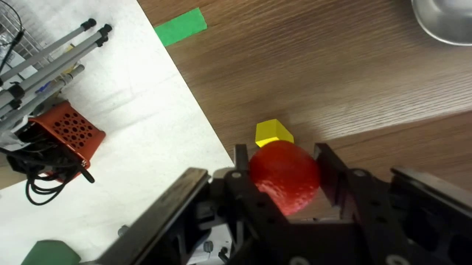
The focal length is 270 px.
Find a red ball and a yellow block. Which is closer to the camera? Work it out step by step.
Red ball: at (284, 169), depth ≈ 15.1 cm
Yellow block: at (271, 131), depth ≈ 34.8 cm
Depths: 15.1 < 34.8
Answer: red ball
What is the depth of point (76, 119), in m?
1.205
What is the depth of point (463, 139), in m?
0.341
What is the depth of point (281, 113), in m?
0.356
